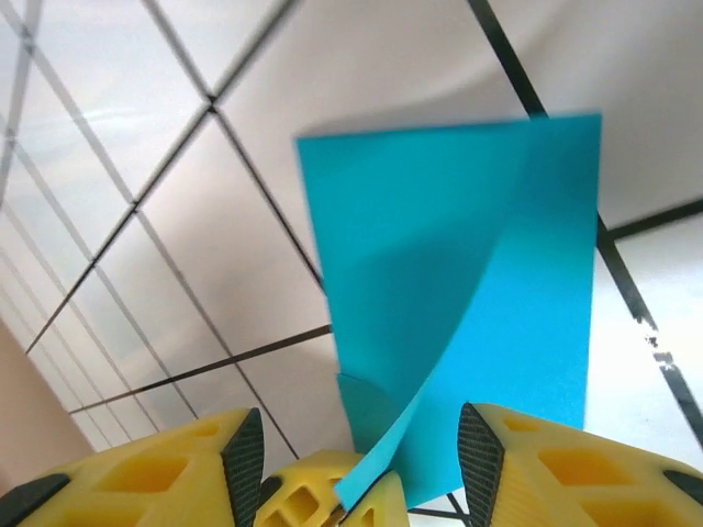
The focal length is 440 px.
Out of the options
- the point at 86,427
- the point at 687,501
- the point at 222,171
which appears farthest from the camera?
the point at 86,427

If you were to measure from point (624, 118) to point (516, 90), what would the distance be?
0.024 metres

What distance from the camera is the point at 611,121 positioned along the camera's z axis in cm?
9.5

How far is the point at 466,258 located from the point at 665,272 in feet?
0.162

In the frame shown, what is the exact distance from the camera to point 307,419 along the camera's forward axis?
228 millimetres

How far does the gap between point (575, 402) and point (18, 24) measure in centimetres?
30.6

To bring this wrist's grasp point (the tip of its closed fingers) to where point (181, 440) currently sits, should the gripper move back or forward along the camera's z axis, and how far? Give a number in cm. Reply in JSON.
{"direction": "back", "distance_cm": 1.9}

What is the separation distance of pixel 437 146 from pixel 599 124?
4.0cm

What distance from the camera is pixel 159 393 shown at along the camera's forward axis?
0.344 metres

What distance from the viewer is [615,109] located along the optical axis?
0.094 m

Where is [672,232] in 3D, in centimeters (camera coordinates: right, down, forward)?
(7.3, -0.8, 9.8)

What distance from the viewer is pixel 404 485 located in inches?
7.37

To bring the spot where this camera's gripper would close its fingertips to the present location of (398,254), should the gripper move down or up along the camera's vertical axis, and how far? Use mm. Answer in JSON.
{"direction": "up", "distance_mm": 39}

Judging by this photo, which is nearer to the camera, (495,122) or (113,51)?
(495,122)

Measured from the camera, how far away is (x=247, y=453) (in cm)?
8.5

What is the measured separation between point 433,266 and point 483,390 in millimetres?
47

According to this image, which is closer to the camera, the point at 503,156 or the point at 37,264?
the point at 503,156

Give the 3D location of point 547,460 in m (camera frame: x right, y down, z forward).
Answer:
(0.032, 0.031, 0.069)

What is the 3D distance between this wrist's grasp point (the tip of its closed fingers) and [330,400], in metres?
0.119

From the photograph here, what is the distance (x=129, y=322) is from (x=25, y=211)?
0.131 meters

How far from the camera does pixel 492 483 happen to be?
0.073m

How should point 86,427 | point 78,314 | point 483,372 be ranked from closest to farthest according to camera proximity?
1. point 483,372
2. point 78,314
3. point 86,427

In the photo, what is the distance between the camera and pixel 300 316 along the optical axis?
192mm

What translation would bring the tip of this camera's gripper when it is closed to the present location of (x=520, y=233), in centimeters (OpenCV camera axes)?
(4.4, -4.4, 2.5)

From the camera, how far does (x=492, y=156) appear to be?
11.3cm

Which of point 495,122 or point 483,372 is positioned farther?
point 483,372

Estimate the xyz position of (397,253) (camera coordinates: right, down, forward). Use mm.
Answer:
(15, -5, 145)
